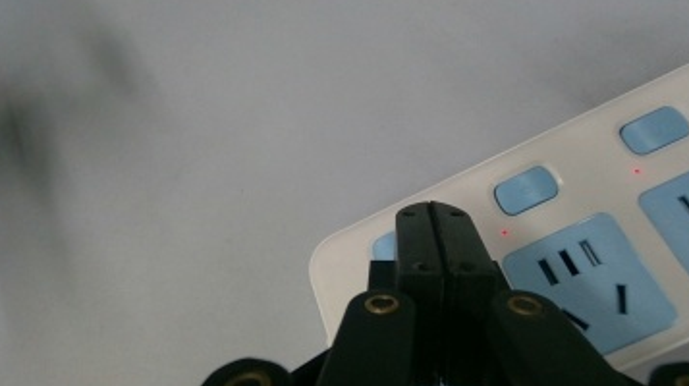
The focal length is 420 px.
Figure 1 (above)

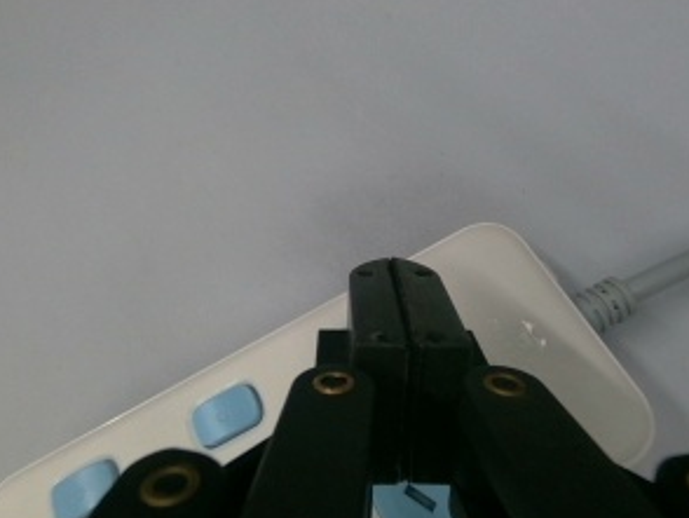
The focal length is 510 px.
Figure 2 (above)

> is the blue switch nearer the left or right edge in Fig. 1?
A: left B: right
B
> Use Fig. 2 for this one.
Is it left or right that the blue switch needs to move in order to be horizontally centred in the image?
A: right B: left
A
